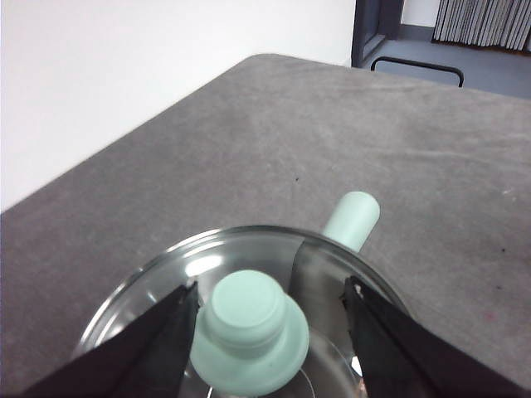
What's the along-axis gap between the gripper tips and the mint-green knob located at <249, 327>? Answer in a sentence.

The remaining forward travel before the fingers are even with the mint-green knob located at <249, 327> is 6 mm.

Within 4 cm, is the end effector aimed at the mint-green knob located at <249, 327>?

yes

